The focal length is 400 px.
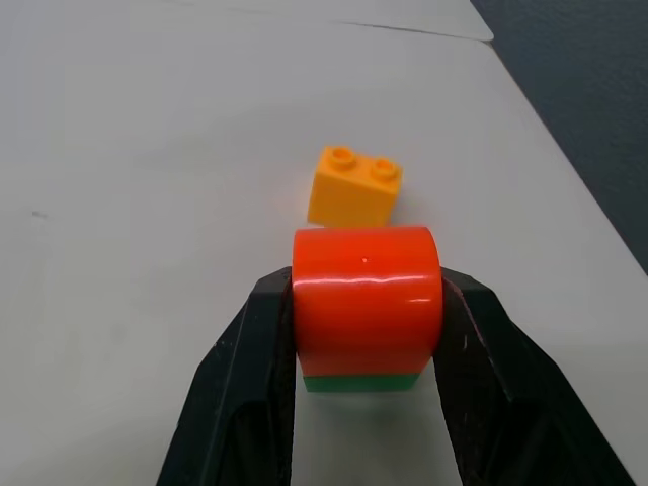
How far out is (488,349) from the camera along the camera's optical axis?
0.210ft

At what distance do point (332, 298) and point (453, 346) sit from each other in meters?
0.025

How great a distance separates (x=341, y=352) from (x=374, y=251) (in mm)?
23

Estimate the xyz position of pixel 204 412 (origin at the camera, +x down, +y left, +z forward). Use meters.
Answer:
(0.025, 0.016, 0.058)

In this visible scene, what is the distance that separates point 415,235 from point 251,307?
0.041 m

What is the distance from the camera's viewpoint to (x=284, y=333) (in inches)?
2.84

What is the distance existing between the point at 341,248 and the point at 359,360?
25 millimetres

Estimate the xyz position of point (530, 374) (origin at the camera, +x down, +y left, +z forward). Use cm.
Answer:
(2.1, -3.3, 6.2)

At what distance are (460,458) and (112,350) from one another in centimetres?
10.4

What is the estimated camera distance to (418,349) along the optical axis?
0.083 meters

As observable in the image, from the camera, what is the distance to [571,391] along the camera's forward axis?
0.061 m

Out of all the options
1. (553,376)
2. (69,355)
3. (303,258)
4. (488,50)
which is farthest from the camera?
(488,50)

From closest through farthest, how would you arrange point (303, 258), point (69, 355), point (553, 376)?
point (553, 376) < point (303, 258) < point (69, 355)

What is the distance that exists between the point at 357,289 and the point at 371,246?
0.011 metres

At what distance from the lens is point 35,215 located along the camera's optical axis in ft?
0.505

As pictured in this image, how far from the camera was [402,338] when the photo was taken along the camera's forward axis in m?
0.082

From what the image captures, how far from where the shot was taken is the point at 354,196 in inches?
5.88

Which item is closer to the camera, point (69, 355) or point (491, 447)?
point (491, 447)

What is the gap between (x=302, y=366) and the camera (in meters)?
0.091

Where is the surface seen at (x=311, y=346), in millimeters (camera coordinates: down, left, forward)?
(22, 1, 84)

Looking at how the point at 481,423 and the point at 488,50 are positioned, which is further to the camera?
the point at 488,50

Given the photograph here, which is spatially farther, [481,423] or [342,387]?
[342,387]

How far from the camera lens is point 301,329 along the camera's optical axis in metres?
0.082
